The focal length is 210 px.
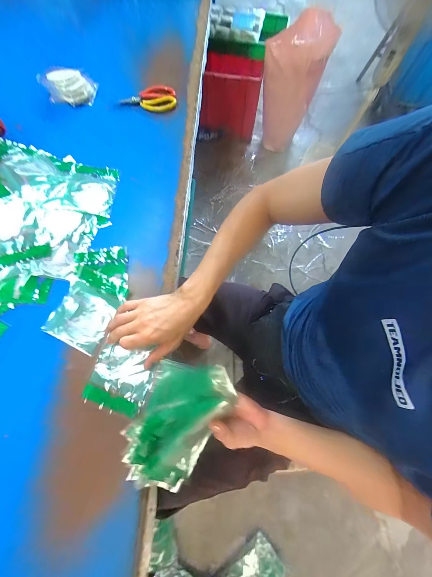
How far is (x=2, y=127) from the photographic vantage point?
53.5 centimetres

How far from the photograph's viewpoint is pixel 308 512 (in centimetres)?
91.5

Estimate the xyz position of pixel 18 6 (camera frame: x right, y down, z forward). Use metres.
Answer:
(-0.921, -1.312, 0.990)

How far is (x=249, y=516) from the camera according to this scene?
913mm

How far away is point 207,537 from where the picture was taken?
87.4 centimetres

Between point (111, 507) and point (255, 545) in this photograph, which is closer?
point (111, 507)

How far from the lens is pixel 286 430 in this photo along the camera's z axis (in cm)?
36.4

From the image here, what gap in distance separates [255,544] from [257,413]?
883 mm

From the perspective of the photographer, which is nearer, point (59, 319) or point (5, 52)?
point (59, 319)

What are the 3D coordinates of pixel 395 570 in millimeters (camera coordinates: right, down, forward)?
(703, 1103, 832)

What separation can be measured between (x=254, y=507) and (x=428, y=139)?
1.313 m

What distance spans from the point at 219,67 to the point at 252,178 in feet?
4.077

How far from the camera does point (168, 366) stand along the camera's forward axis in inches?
13.33

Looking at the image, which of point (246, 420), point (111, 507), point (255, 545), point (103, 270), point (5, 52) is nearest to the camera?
point (246, 420)

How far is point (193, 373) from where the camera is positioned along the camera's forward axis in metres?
0.340

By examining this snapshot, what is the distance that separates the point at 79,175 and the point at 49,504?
2.305 feet

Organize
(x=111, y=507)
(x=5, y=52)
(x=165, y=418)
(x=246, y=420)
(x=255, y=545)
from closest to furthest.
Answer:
(x=165, y=418), (x=246, y=420), (x=111, y=507), (x=255, y=545), (x=5, y=52)

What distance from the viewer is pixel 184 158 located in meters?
0.542

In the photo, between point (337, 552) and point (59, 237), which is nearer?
point (59, 237)

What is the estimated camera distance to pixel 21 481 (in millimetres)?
406

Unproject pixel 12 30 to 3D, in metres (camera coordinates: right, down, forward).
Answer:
(-1.023, -1.292, 1.067)

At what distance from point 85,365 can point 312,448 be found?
410mm

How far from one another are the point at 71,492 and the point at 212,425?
0.405 meters
